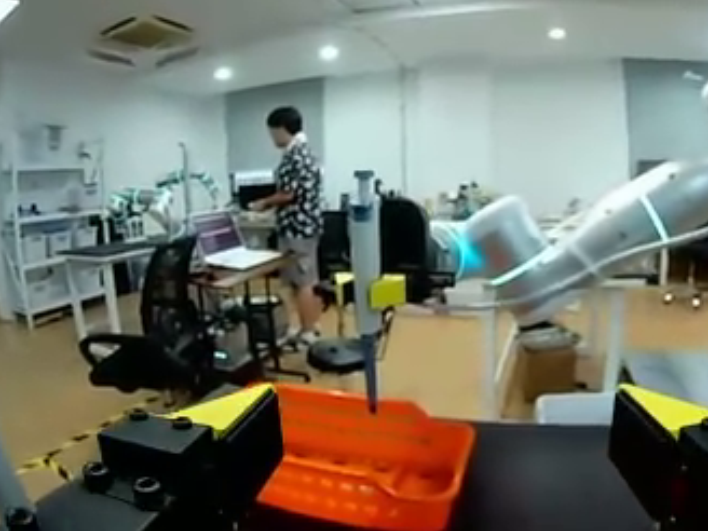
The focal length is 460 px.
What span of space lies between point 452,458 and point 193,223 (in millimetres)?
1971

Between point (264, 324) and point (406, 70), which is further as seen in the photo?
point (406, 70)

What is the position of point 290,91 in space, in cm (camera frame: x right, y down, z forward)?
(-91.2, -227.8, 578.5)

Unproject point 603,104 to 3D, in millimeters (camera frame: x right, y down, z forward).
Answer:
(2715, -1774, 4295)

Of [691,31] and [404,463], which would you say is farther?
[691,31]

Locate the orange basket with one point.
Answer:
[368,469]

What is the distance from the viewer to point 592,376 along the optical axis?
218.4cm

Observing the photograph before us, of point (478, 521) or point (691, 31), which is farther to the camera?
point (691, 31)

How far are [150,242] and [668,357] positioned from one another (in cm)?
348.3

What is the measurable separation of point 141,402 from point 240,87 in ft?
16.008

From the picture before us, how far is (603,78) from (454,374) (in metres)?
3.827

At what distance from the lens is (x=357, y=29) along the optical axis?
3.711m

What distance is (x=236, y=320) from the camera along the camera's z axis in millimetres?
2802

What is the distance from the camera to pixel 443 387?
244.9 cm

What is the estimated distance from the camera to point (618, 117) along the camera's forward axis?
167.78 inches

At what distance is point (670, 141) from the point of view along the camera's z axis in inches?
160.75

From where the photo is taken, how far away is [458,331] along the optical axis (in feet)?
10.827

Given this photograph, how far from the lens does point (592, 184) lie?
4512 mm
